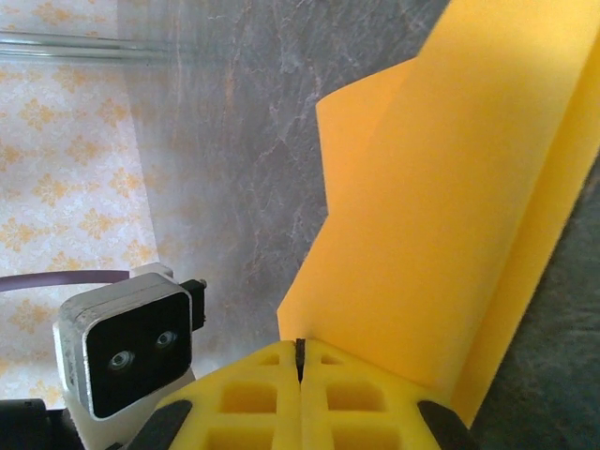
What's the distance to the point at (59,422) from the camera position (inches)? ~7 in
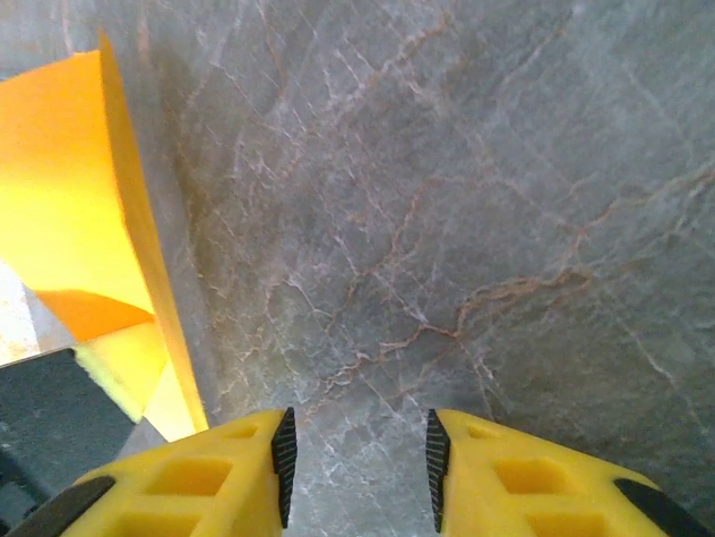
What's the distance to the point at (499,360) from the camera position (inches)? ~4 in
